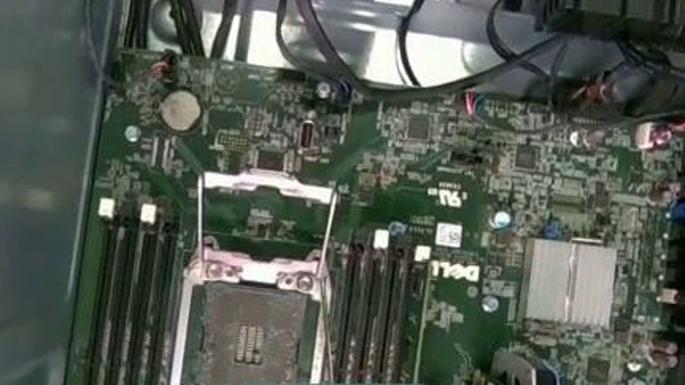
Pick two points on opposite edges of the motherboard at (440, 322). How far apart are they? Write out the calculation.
True size ≈ 30.5 cm
Edges: (79, 283), (670, 347)
Size in the image = √((670 − 79)² + (347 − 283)²) = 594 px
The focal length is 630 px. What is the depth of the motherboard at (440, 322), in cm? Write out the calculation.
Depth = focal length × true size ÷ size in the image = 630 × 30.5 ÷ 594 = 32.3 cm
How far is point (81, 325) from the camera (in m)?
0.320
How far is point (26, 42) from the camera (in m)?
0.224
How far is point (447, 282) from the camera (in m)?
0.327
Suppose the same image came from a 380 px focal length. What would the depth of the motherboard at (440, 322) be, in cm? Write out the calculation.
Depth = focal length × true size ÷ size in the image = 380 × 30.5 ÷ 594 = 19.5 cm
